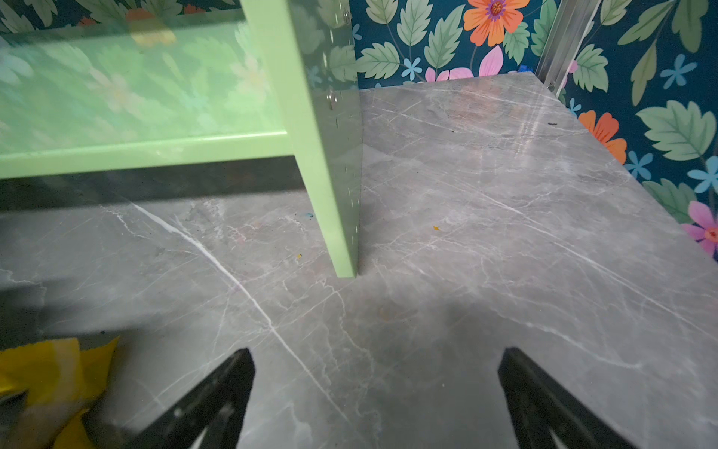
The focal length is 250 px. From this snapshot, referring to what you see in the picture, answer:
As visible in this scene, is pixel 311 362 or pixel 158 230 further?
pixel 158 230

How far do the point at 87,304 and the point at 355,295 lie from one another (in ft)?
0.708

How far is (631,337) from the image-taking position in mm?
157

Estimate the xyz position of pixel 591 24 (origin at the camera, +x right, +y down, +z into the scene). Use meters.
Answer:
(0.292, -0.243, 0.340)

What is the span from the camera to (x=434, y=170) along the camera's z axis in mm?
265

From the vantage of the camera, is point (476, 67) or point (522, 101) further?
point (476, 67)

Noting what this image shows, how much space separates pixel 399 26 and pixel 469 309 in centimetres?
36.8

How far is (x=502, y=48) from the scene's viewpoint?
384mm

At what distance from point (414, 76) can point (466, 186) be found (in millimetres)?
239

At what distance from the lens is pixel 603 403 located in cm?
13.8

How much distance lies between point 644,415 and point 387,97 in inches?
14.77

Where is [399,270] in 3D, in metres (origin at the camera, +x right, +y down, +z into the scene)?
(0.020, 0.040, 0.197)

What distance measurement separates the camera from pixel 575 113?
37.8 centimetres

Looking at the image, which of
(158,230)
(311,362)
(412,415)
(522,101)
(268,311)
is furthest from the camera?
(522,101)

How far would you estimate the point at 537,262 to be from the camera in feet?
0.631

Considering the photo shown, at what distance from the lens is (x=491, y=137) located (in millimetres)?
292

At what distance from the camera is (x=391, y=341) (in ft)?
0.546
